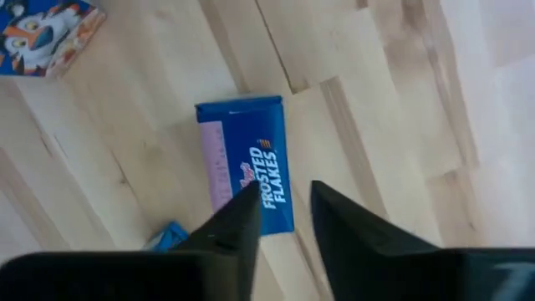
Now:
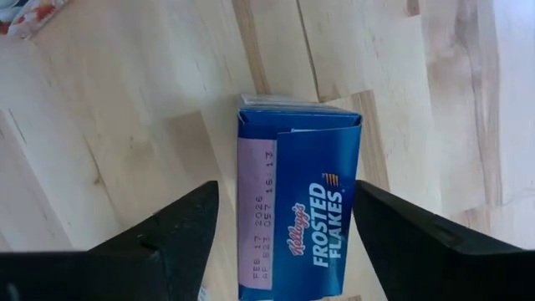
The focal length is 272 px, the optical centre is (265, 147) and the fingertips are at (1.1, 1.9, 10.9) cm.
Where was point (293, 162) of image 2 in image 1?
[236, 134]
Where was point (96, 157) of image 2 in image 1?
[120, 163]
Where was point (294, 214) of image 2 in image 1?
[242, 171]
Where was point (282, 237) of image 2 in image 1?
[237, 188]
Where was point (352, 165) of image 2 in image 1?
[281, 131]
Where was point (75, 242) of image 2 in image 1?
[112, 232]
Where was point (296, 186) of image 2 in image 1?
[240, 151]
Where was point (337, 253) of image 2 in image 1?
[281, 198]
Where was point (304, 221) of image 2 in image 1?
[251, 175]
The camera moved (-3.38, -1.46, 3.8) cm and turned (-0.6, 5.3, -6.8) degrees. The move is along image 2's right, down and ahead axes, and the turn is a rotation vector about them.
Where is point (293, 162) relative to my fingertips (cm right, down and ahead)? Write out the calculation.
Same point in image 1: (236, 134)
Lens distortion: small
With the camera's turn undone = (236, 134) rotated by (0.6, -5.3, 6.8) degrees = (212, 126)
Shift in x = 212 - 293 = -81 px
Pixels from centre = 212 - 265 = -53 px
Depth = (focal length · move right - pixels from centre · move ahead) / shift = (272 · (-3.38) - (-53) · 3.8) / (-81) = (-919.36 - (-201.4)) / (-81) = -717.96 / (-81) = 8.9 cm
Right of the camera = (x - centre x) · depth / focal length = (293 - 265) · 8.9 / 272 = 0.9 cm
Down from the camera = (y - centre y) · depth / focal length = (162 - 147) · 8.9 / 272 = 0.5 cm
From the fingertips = (right, down, depth) - fingertips = (0.9, 0.5, 8.9) - (1.1, 1.9, 10.9) = (-0.2, -1.4, -2.0) cm
If I closed now, would that point be between the fingertips? no
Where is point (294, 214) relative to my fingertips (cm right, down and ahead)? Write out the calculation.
Same point in image 1: (242, 171)
Lens distortion: small
With the camera's turn undone = (242, 171) rotated by (0.6, -5.3, 6.8) degrees = (214, 164)
Shift in x = 214 - 294 = -80 px
Pixels from centre = 214 - 265 = -51 px
Depth = (focal length · move right - pixels from centre · move ahead) / shift = (272 · (-3.38) - (-51) · 3.8) / (-80) = (-919.36 - (-193.8)) / (-80) = -725.56 / (-80) = 9.1 cm
Right of the camera = (x - centre x) · depth / focal length = (294 - 265) · 9.1 / 272 = 1.0 cm
Down from the camera = (y - centre y) · depth / focal length = (214 - 147) · 9.1 / 272 = 2.2 cm
From the fingertips = (right, down, depth) - fingertips = (1.0, 2.2, 9.1) - (1.1, 1.9, 10.9) = (-0.1, 0.3, -1.8) cm
If I closed now, would that point be between the fingertips? yes
